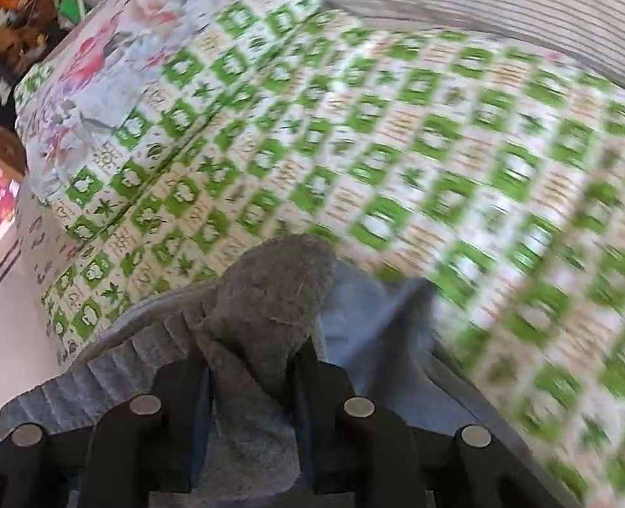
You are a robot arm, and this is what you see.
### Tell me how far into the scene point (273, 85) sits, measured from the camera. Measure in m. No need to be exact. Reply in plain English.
The image puts point (273, 85) at a depth of 0.44 meters.

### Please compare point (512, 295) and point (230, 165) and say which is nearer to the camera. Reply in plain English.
Between point (512, 295) and point (230, 165), the one closer to the camera is point (512, 295).

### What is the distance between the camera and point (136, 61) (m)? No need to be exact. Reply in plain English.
The image puts point (136, 61) at a depth of 0.37 meters.

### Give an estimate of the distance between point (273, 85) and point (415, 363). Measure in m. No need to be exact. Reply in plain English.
Straight-line distance, point (273, 85) to point (415, 363): 0.35 meters.

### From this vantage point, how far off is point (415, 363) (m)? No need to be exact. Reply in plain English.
In this image, the depth of point (415, 363) is roughly 0.24 meters.

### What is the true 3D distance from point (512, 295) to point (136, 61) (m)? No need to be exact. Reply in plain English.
distance from point (512, 295) to point (136, 61) is roughly 0.43 meters

